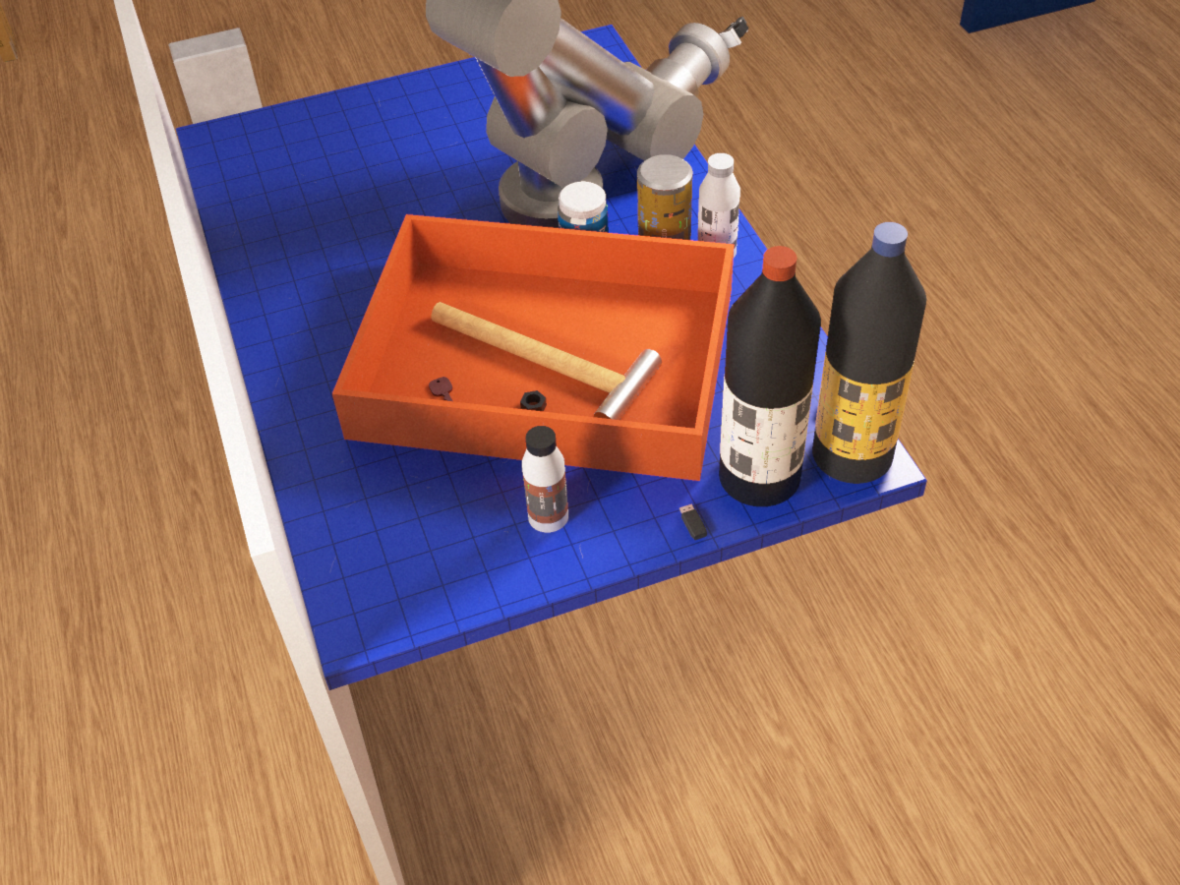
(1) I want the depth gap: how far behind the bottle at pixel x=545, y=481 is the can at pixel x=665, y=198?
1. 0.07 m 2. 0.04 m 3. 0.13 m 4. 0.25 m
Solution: 4.
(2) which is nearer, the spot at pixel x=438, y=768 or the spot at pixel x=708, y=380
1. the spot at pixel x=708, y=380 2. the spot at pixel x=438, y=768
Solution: 1.
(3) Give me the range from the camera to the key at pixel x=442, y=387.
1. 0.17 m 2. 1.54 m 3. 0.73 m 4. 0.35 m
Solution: 2.
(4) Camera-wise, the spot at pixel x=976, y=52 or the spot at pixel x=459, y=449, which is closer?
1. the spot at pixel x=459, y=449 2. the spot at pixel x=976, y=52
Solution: 1.
